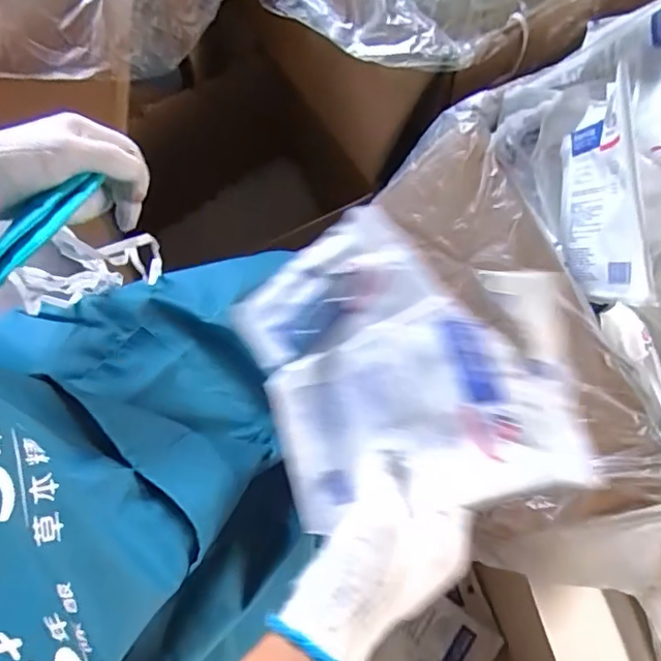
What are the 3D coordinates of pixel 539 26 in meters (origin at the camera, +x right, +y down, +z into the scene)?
(0.227, -0.330, 0.640)

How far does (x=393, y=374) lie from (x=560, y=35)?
0.486 meters

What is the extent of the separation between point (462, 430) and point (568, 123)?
377mm

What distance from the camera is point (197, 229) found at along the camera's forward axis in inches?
40.70

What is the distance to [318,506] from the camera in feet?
1.236

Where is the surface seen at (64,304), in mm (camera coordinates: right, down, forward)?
(-241, -23, 511)

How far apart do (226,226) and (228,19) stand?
336 mm

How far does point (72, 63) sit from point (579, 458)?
0.628m

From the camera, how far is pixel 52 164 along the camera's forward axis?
396 mm

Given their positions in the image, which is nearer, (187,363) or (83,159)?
(83,159)

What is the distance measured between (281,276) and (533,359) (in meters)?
0.186

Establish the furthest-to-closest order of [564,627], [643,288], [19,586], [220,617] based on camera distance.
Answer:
[564,627] → [643,288] → [220,617] → [19,586]

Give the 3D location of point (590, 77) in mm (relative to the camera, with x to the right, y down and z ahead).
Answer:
(262, -255, 595)

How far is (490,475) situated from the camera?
34.8 centimetres

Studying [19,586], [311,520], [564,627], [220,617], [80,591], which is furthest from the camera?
[564,627]

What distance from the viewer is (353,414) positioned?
15.96 inches

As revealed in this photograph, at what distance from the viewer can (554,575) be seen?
0.555 m

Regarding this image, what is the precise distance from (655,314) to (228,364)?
0.370 metres

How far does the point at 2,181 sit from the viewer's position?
39.6 centimetres

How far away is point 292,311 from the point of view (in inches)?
16.68

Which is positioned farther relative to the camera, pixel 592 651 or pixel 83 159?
pixel 592 651

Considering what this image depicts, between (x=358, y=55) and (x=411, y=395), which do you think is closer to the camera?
(x=411, y=395)

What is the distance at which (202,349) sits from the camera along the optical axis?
1.720 feet
